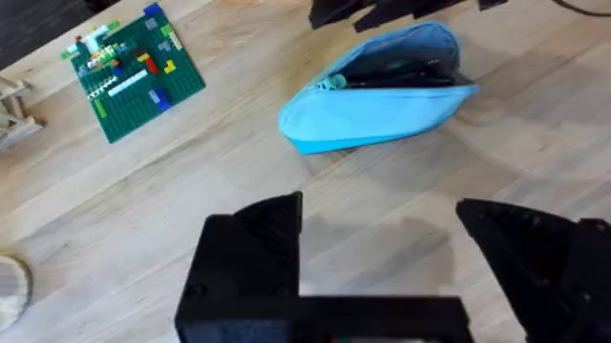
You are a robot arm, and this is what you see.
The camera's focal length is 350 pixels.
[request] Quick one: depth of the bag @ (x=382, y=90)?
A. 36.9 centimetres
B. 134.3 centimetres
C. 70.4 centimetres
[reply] A.
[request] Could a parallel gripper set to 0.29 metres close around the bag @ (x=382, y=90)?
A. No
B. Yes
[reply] B.
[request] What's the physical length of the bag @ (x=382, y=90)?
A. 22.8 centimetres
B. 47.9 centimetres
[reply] A.
